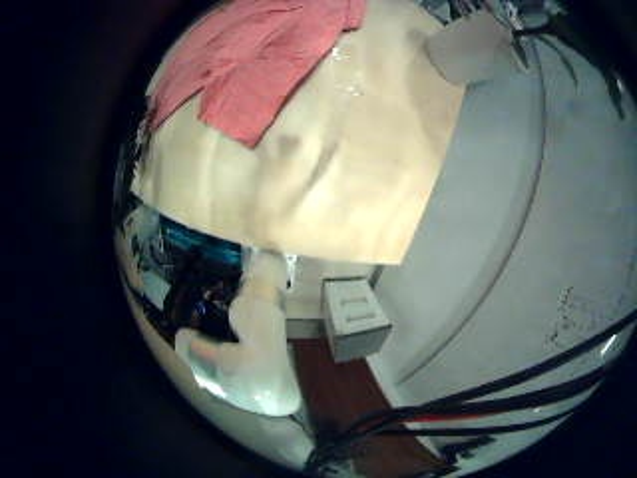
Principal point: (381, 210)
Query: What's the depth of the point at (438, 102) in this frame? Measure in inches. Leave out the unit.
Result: 12.5
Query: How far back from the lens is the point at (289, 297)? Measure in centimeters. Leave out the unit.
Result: 109.6
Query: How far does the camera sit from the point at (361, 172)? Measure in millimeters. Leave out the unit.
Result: 296
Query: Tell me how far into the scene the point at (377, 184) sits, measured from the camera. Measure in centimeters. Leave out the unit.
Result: 31.9
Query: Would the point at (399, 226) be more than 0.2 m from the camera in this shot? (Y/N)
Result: Y
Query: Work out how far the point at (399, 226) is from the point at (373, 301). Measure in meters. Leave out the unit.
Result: 0.989
